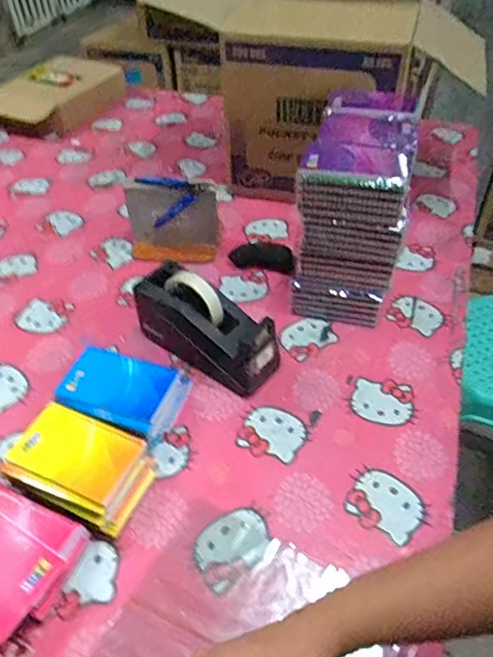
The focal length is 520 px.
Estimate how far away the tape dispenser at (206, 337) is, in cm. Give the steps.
Edges: (136, 284), (276, 369)
Physical span: about 22.0 cm
Span in the image = sqrt((276 - 136)^2 + (369 - 284)^2) = 164 px
Distance from the camera = focal length * physical span / span in the image = 520 * 22.0 / 164 = 69.8 cm
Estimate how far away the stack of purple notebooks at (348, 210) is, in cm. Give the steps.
Edges: (366, 92), (336, 321)
Physical span: about 33.9 cm
Span in the image = sqrt((366 - 336)^2 + (321 - 92)^2) = 231 px
Distance from the camera = focal length * physical span / span in the image = 520 * 33.9 / 231 = 76.3 cm
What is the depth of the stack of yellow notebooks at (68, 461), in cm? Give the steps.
Edges: (22, 432), (141, 498)
Physical span: about 15.3 cm
Span in the image = sqrt((141 - 22)^2 + (498 - 432)^2) = 136 px
Distance from the camera = focal length * physical span / span in the image = 520 * 15.3 / 136 = 58.5 cm
